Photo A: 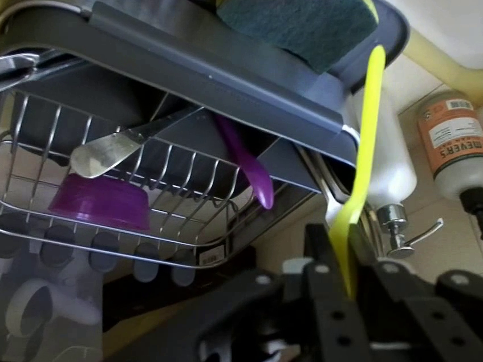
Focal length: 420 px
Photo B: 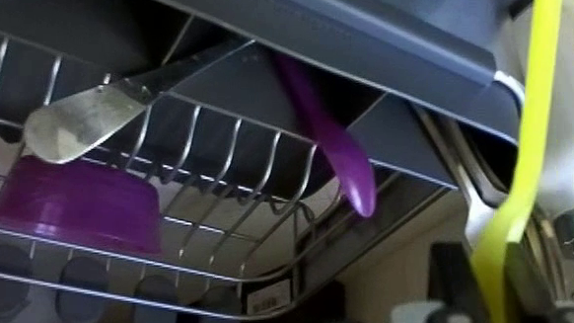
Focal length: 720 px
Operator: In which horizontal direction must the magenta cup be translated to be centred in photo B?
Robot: Right
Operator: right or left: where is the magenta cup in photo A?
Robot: Left
